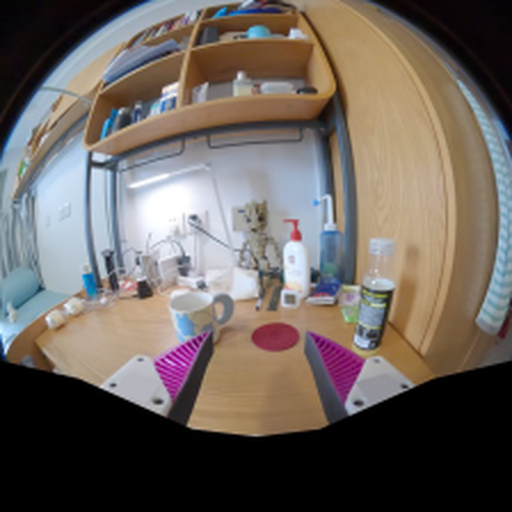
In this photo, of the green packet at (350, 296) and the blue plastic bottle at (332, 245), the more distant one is the blue plastic bottle.
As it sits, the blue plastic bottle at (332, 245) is 163 millimeters tall.
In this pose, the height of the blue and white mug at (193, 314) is 83 millimeters.
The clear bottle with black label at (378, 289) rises 181 millimeters from the table.
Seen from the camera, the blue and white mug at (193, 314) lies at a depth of 297 millimeters.
